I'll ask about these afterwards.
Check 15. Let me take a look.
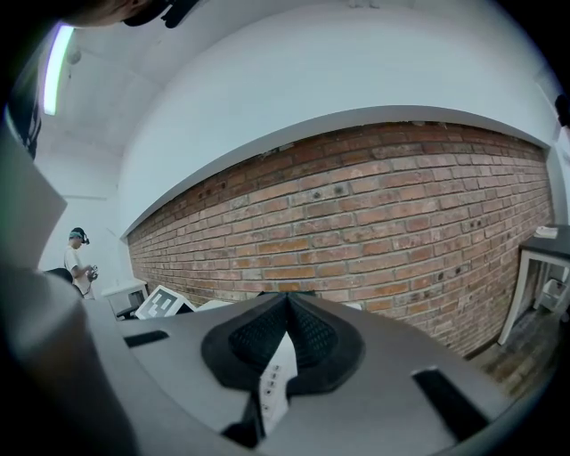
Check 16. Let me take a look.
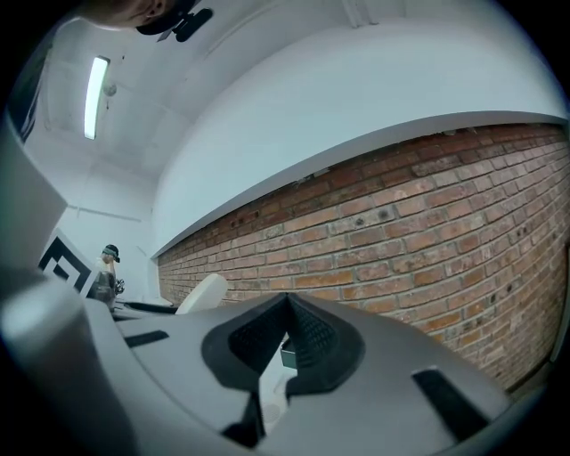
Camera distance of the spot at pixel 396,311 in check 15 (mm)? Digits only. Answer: 412
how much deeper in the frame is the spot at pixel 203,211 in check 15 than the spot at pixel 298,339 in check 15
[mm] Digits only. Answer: 628
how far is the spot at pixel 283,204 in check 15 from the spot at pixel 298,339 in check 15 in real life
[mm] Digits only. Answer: 505
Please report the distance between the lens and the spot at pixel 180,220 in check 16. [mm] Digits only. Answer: 946
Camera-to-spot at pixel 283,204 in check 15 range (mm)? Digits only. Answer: 556
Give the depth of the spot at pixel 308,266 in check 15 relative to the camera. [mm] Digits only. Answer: 529
